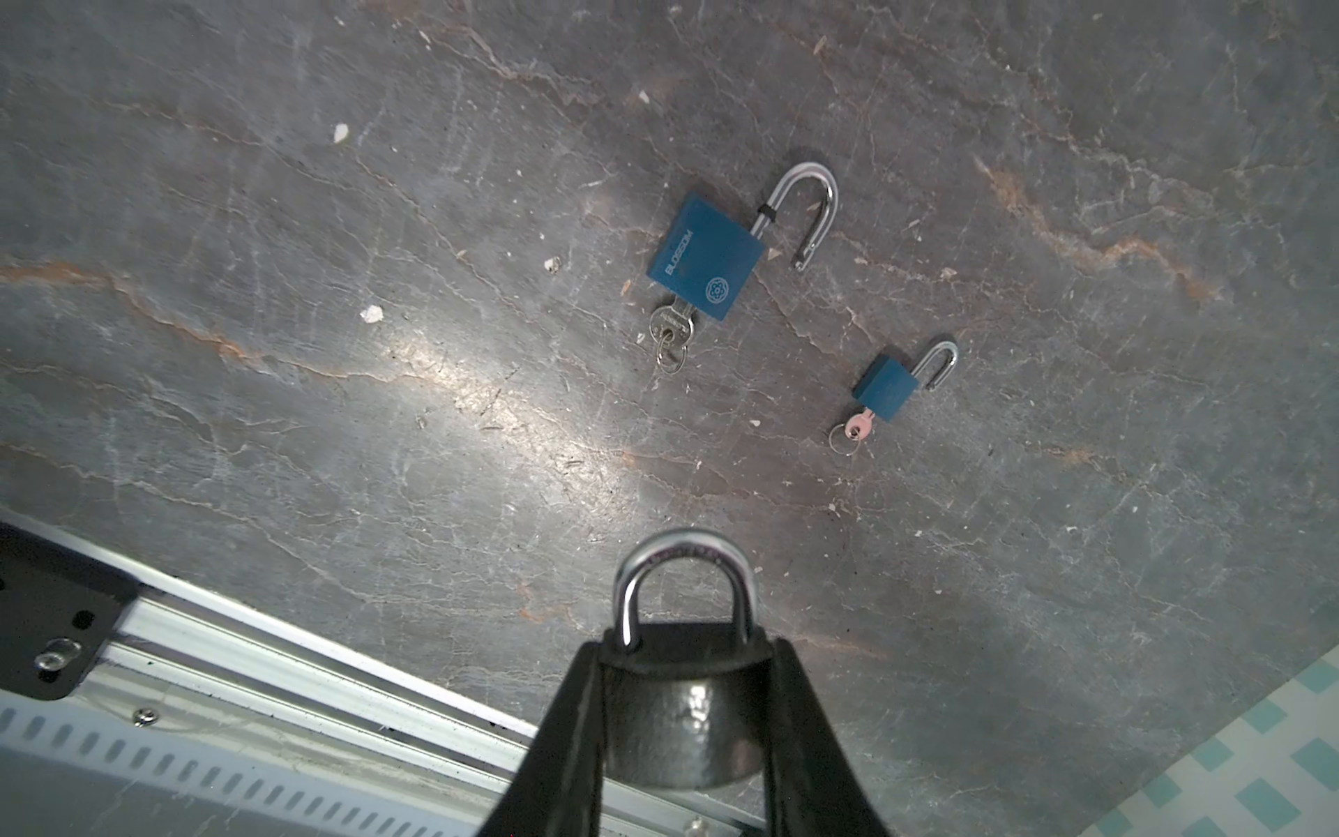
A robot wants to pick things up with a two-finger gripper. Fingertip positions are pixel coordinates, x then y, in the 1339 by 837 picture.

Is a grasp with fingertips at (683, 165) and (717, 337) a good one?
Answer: Yes

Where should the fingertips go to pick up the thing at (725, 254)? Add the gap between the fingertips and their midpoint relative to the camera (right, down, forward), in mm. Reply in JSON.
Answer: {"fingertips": [[676, 160], [758, 308]], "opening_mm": 67, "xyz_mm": [18, -64, 196]}

